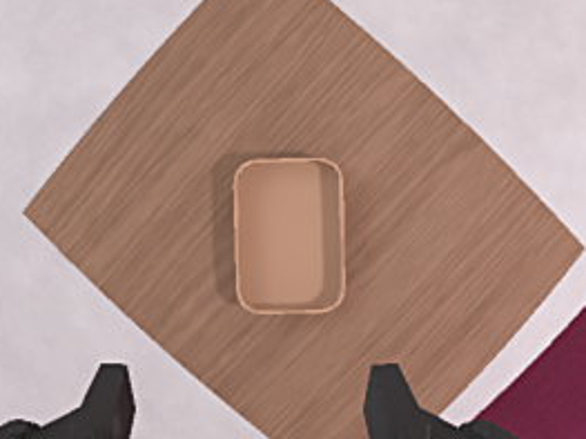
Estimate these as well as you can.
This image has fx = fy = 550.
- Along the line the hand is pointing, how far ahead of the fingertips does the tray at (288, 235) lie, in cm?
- Approx. 27.9cm.
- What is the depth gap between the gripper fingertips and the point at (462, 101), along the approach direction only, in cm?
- Approx. 31.8cm.
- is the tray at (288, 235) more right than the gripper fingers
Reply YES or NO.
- YES.
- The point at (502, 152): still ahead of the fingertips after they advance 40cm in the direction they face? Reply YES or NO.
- NO.
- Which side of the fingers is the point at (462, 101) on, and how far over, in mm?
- Right by 175mm.
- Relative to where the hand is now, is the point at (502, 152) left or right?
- Right.
